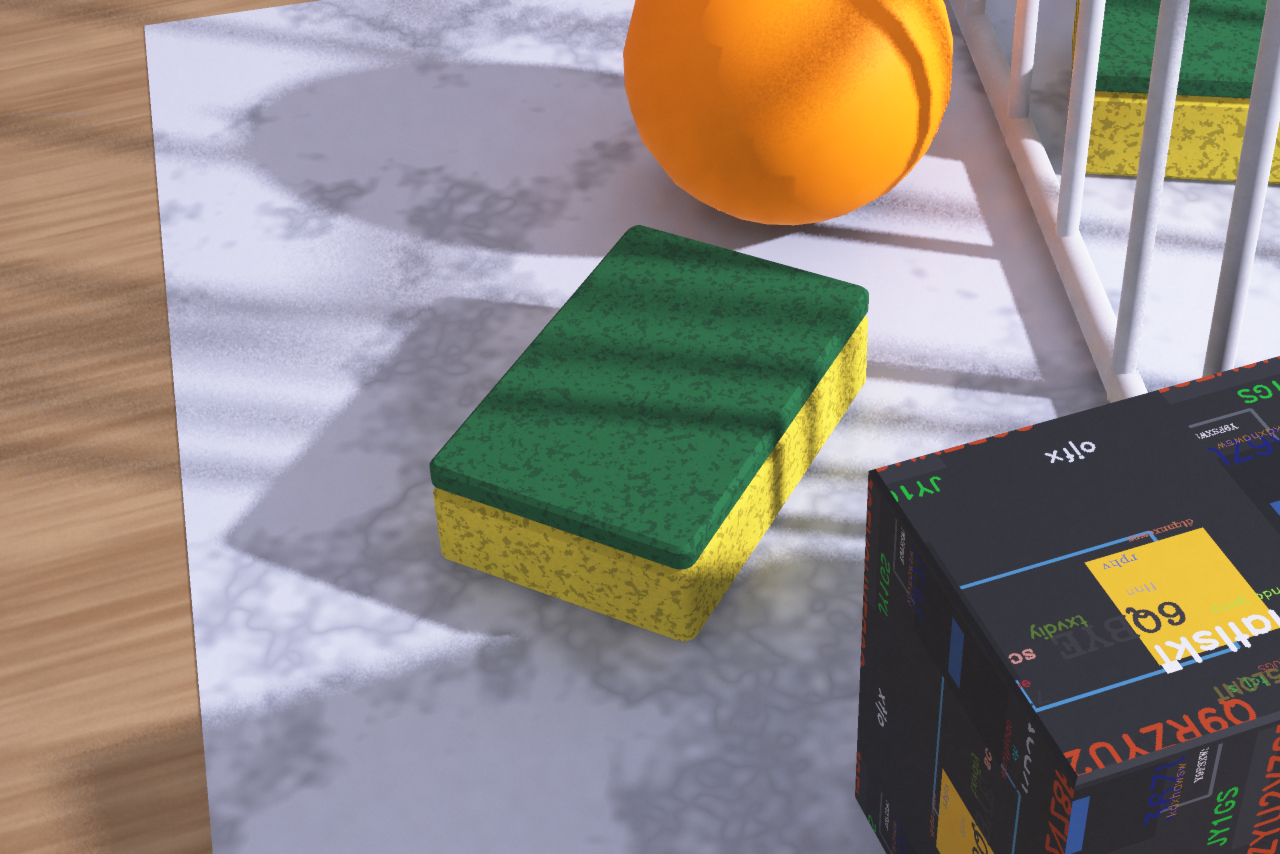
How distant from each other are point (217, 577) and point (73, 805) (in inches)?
2.33

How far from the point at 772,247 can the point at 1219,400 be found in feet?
0.594

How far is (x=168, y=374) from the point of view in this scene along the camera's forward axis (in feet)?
1.577

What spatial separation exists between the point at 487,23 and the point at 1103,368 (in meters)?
0.212

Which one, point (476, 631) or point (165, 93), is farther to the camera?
point (165, 93)

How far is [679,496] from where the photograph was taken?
16.00 inches

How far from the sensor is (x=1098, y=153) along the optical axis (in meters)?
0.517

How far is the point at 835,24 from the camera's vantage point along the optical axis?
46.5cm

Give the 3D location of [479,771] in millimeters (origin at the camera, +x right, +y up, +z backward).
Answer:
(-29, -62, -393)

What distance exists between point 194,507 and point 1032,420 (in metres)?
0.176

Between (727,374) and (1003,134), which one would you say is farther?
(1003,134)

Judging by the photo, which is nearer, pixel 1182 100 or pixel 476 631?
pixel 476 631

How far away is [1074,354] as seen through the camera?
0.473m

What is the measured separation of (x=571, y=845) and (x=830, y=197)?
17.1 cm

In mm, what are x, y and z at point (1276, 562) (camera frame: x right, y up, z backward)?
(92, -20, -313)

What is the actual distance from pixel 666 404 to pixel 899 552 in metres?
0.107

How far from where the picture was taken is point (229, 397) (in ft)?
1.554

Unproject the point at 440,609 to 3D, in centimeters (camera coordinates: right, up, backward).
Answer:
(-3.9, -3.6, -42.3)

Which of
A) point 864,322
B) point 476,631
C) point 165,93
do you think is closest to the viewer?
point 476,631

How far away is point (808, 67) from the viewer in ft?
1.523

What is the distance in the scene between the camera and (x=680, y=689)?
0.405m

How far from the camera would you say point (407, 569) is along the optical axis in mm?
432

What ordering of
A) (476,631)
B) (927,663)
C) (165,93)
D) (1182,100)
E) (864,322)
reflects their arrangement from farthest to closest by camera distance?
1. (165,93)
2. (1182,100)
3. (864,322)
4. (476,631)
5. (927,663)
